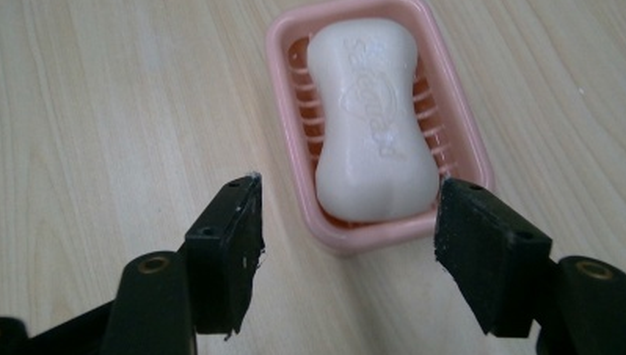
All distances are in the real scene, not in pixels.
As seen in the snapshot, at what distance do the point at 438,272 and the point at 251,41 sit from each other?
0.543 ft

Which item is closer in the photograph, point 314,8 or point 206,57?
point 314,8

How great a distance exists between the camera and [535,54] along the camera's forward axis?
19.4cm

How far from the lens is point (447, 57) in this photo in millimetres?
161

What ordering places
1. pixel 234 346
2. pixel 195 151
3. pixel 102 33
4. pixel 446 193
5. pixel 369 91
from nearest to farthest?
1. pixel 446 193
2. pixel 369 91
3. pixel 234 346
4. pixel 195 151
5. pixel 102 33

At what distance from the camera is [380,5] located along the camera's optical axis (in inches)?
6.68

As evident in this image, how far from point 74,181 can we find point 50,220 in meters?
0.023

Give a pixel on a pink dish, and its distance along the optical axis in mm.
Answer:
(460, 134), 155 mm

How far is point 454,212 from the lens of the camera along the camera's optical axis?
0.087 meters

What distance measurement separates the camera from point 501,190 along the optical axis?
0.177 meters

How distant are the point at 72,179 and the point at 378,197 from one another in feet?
0.541

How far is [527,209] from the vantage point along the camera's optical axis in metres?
0.174

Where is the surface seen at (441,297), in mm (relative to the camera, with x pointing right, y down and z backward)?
(63, 59, -167)

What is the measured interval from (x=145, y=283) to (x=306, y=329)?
0.398ft

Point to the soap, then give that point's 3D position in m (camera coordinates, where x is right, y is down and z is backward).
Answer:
(374, 120), at (0.025, -0.023, -0.137)

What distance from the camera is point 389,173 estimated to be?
133 mm

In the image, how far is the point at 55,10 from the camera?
213 millimetres

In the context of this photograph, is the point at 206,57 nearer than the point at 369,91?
No

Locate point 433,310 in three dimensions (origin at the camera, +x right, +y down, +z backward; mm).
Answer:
(59, 65, -165)
